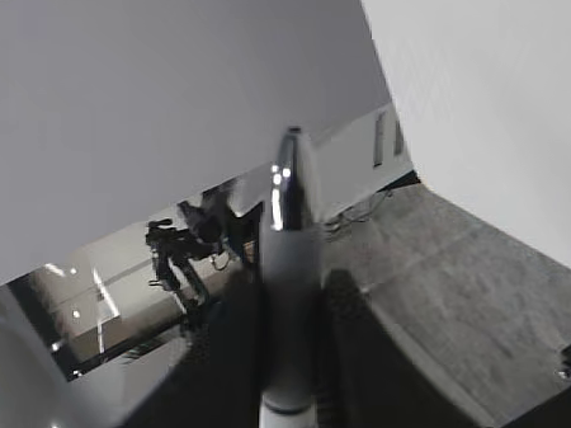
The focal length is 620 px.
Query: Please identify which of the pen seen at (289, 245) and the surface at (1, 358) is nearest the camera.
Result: The pen seen at (289, 245).
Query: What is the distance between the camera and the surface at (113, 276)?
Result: ~5.27 m.
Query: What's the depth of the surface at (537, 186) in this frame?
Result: ~0.50 m.
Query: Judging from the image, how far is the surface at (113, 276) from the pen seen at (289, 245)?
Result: ~5.38 m.
